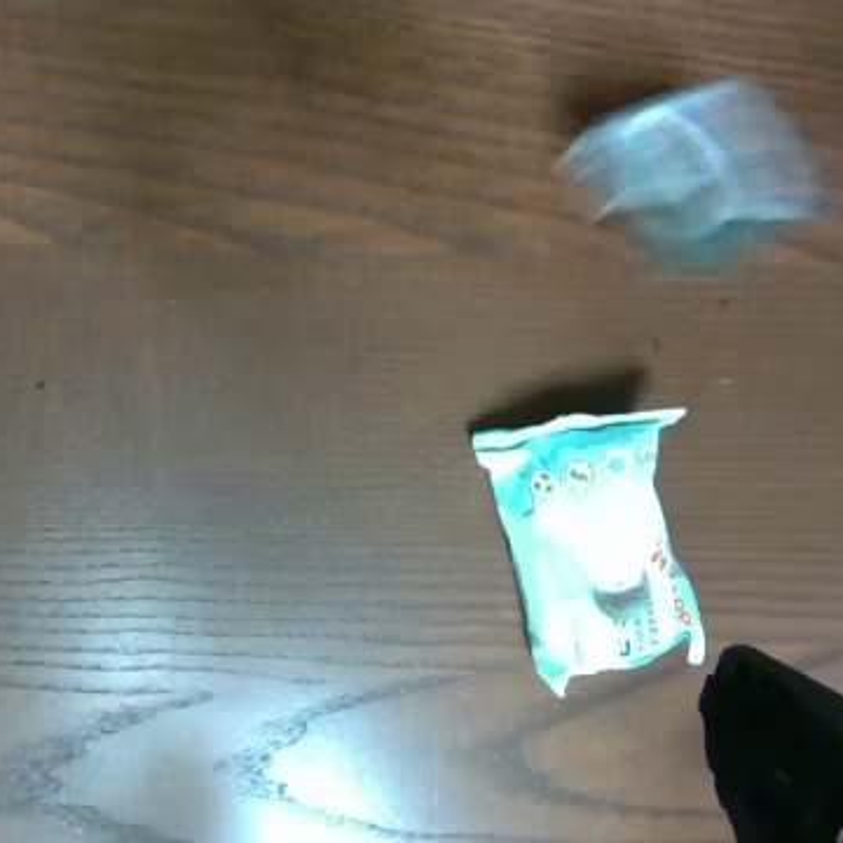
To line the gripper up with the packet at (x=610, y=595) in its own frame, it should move 118 millimeters right and 134 millimeters down.
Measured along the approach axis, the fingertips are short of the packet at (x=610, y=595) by 184 millimeters.
